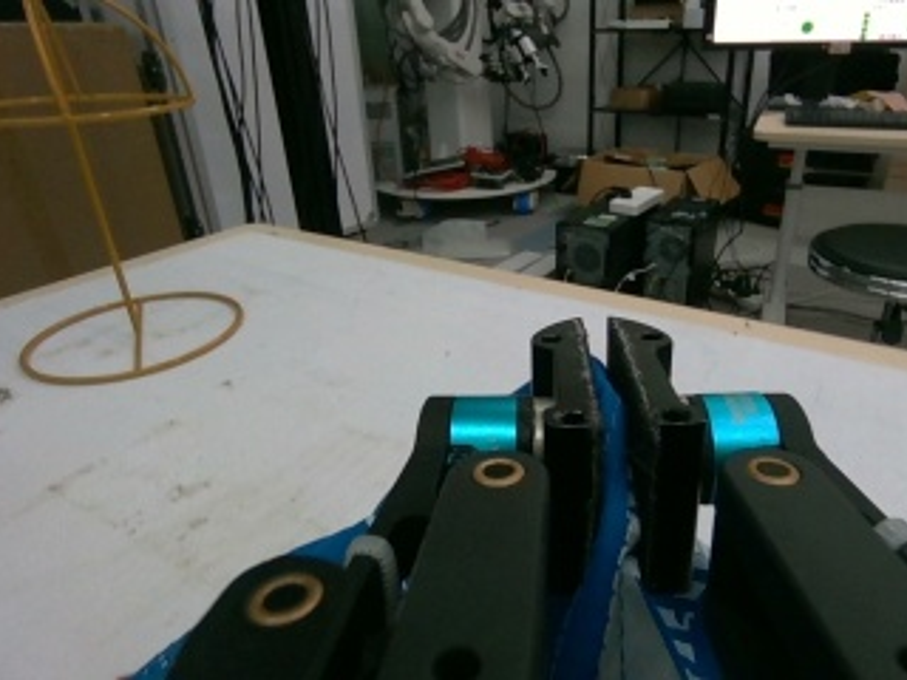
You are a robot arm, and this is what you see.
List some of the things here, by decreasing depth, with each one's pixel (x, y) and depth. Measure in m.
1. black metal shelf: [690, 41], 3.072 m
2. cardboard box: [641, 97], 3.052 m
3. cardboard box: [622, 168], 2.673 m
4. black electronic box: [678, 247], 1.795 m
5. black electronic box: [596, 247], 1.699 m

